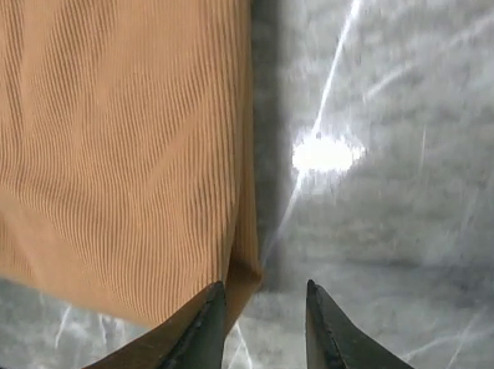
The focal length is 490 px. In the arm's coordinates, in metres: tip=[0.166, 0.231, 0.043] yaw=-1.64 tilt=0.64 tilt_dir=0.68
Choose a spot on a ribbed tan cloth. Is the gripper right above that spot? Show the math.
Ribbed tan cloth: at (65, 80)
Going straight down, the gripper lands at: (310, 252)
Offset right in the image ~ -0.085 m
Offset up in the image ~ 0.058 m
Image right, in the arm's axes = (cos(yaw), sin(yaw)) = (cos(-1.64), sin(-1.64)) = (-0.069, -0.998)
Image up, in the arm's axes = (-sin(yaw), cos(yaw)) = (0.998, -0.069)
Move = offset right * image right + offset up * image up = -0.085 * (-0.069, -0.998) + 0.058 * (0.998, -0.069) = (0.064, 0.081) m
Goal = tip + move = (0.166, 0.231) + (0.064, 0.081) = (0.230, 0.312) m
Length of the move = sqrt(0.064**2 + 0.081**2) = 0.103 m
Lined up (within 0.02 m)? 0.103 >= 0.02, so no
